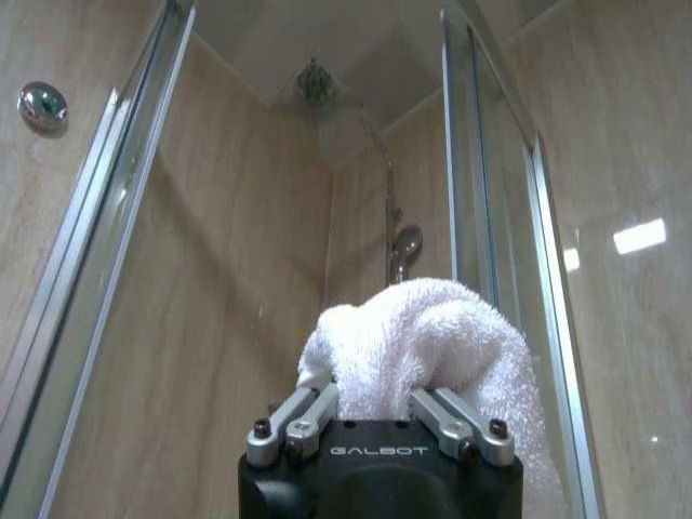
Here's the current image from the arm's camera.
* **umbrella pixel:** not in view
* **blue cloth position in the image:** no blue cloth visible
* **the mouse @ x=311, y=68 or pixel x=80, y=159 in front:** can't see any mouse
